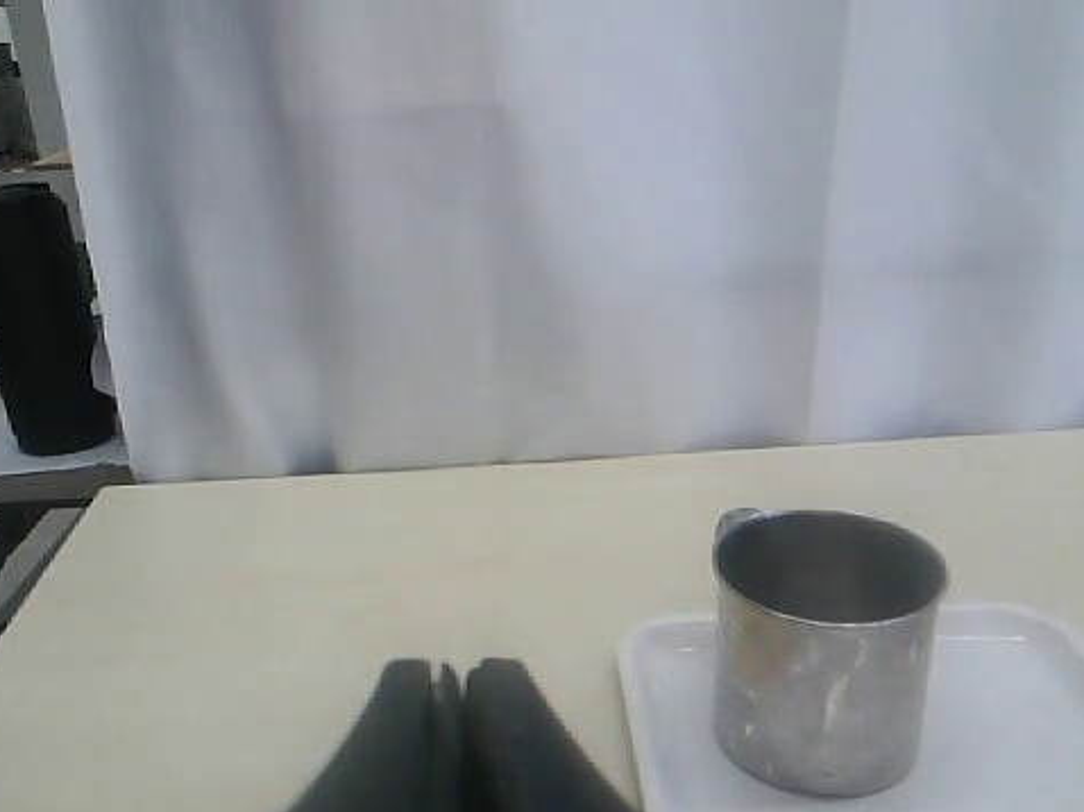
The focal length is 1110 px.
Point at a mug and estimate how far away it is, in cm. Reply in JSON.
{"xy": [828, 595], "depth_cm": 46.8}
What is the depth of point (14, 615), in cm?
61.4
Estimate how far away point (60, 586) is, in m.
0.641
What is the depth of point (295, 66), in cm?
61.9
